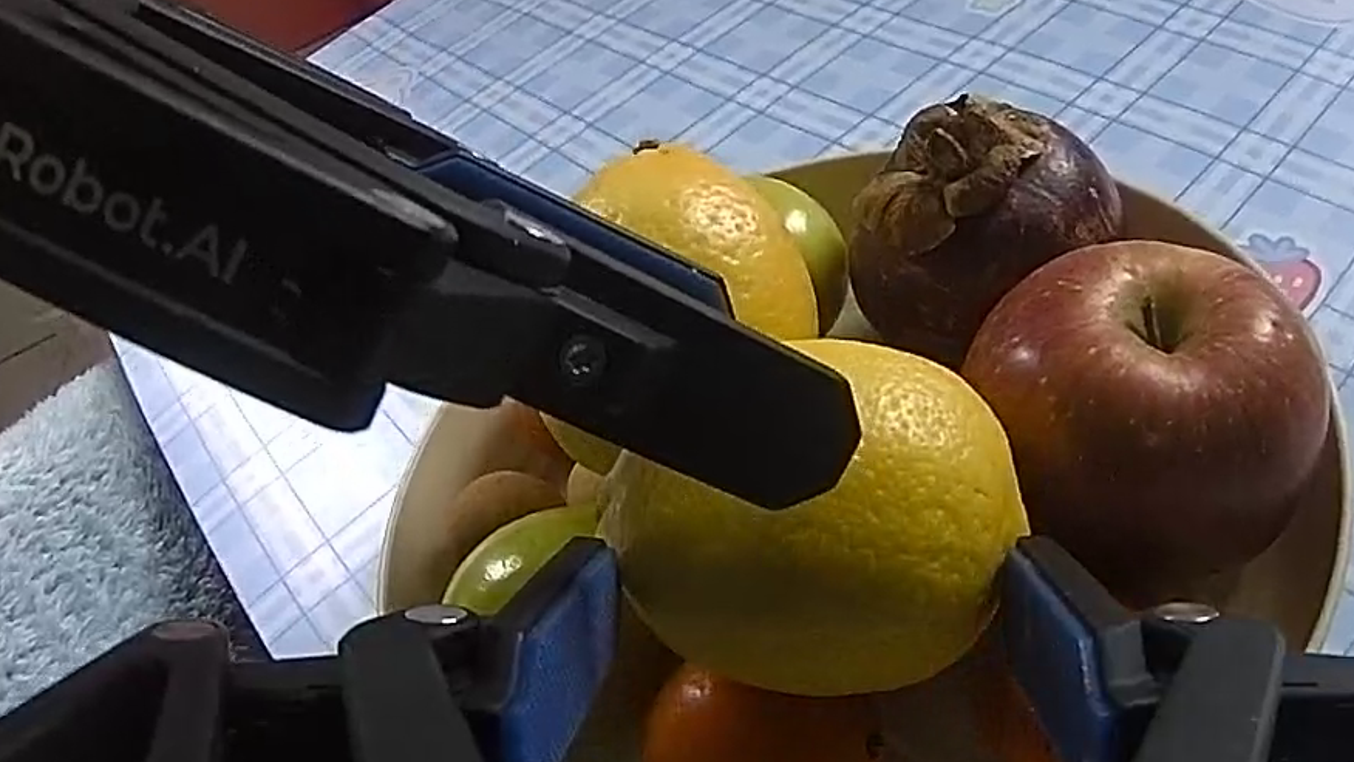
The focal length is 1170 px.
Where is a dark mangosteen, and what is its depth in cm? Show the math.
Location: (991, 200)
Edges: (858, 305), (1072, 132)
Apparent size = √((1072 - 858)² + (305 - 132)²) = 275 px
Real size ≈ 5.6 cm
Depth = focal length × real size / apparent size = 1170 × 5.6 / 275 = 23.8 cm
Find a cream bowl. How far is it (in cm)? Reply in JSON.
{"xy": [1316, 588], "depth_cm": 17.8}
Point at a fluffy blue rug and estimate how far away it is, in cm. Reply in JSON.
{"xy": [10, 588], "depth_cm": 27.8}
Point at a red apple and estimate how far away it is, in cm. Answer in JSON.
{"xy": [1153, 401], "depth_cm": 17.4}
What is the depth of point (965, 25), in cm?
38.2
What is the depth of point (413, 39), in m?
0.48
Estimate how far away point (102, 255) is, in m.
0.10
